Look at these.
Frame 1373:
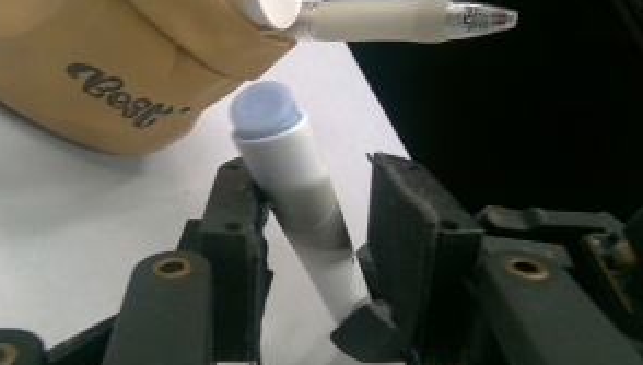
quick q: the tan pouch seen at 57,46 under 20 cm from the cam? Yes.
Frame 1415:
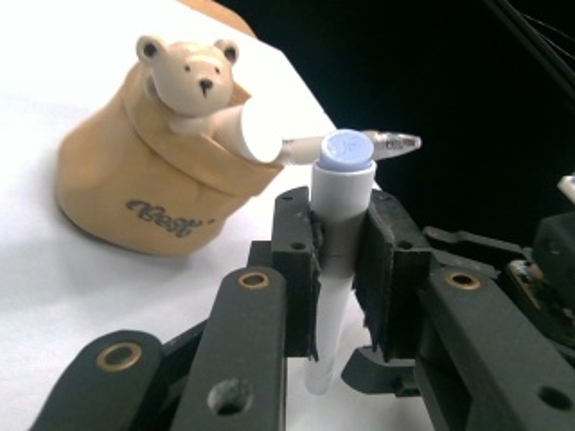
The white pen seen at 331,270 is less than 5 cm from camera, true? No.
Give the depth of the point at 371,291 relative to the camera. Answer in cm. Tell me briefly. 9.1 cm.
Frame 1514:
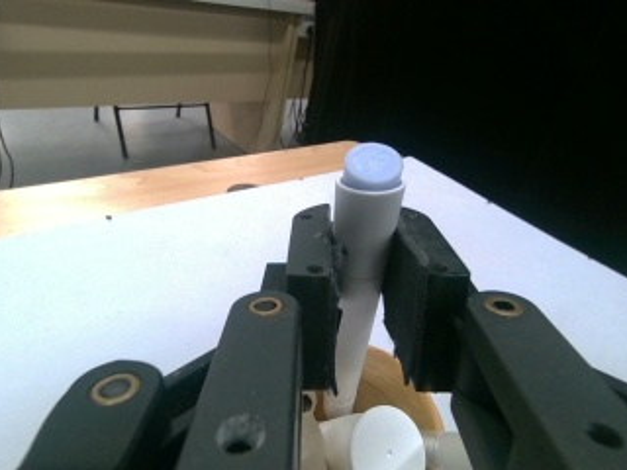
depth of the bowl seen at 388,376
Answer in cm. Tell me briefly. Roughly 17.2 cm.
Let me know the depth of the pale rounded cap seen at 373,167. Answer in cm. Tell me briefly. Roughly 9.1 cm.
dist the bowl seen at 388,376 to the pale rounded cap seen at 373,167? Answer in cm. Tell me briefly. Close to 11.0 cm.
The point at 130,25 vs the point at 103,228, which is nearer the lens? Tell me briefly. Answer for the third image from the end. It's the point at 130,25.
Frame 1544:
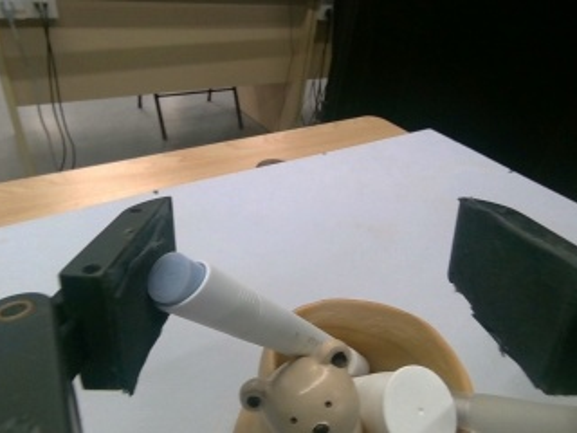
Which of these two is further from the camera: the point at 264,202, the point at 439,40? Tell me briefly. It would be the point at 439,40.
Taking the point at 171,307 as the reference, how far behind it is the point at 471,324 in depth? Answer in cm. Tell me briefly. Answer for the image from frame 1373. by 2.0 cm
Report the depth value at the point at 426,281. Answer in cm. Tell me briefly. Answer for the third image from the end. The camera is 7.5 cm from the point at 426,281.
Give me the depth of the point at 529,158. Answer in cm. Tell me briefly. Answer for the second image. Somewhere near 100.7 cm.
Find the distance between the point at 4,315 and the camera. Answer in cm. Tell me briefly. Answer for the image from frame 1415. Around 13.9 cm.
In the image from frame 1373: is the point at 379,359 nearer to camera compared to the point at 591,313 No.
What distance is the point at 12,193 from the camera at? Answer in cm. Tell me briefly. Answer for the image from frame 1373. Approximately 13.1 cm.
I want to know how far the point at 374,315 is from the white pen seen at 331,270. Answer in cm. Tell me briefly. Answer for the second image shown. The distance is about 2.1 cm.
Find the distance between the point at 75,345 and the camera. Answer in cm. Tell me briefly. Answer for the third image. 23.7 cm.
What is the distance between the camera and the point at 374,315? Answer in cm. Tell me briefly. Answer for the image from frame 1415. Approximately 8.9 cm.
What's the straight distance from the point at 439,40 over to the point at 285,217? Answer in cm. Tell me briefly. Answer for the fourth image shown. Looks like 104.6 cm.
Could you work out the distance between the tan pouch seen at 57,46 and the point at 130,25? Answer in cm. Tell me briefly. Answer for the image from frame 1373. Straight line: 2.2 cm.
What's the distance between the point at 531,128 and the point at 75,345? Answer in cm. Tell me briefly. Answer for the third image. Best guess: 106.8 cm.
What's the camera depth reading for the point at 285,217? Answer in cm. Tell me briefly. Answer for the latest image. That's 34.9 cm.
